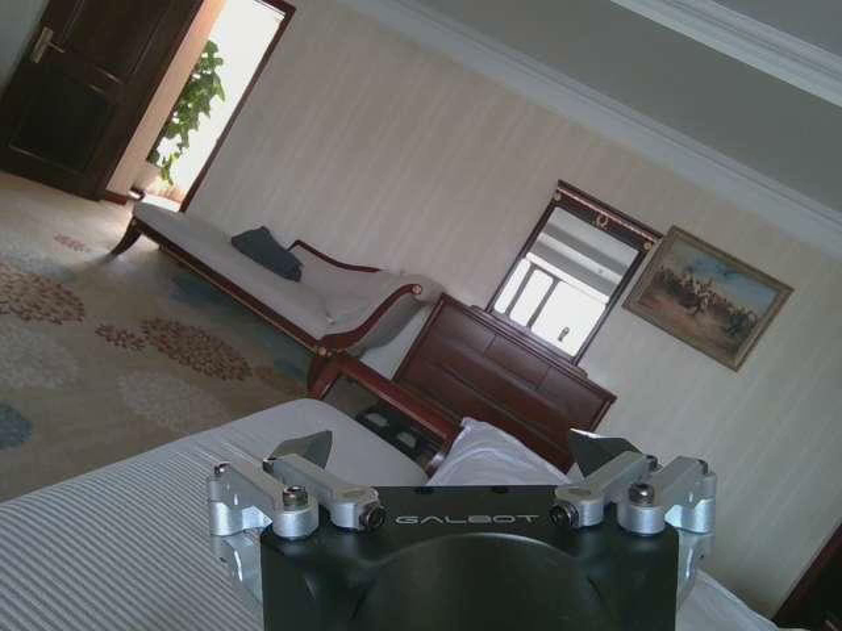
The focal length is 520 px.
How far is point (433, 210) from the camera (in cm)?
352.6
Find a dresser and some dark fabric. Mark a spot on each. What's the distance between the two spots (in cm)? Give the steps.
Dresser: pixel (469, 362), depth ≈ 300.7 cm
Dark fabric: pixel (255, 243), depth ≈ 338.3 cm
Offset in the image plane ≈ 154.3 cm
Depth offset = 338.3 − 300.7 = 37.6 cm
Straight-line distance = √(offset in the image plane² + depth offset²) = √(154.3² + 37.6²) = 158.8 cm
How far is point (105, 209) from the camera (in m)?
4.035
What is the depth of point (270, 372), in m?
2.797
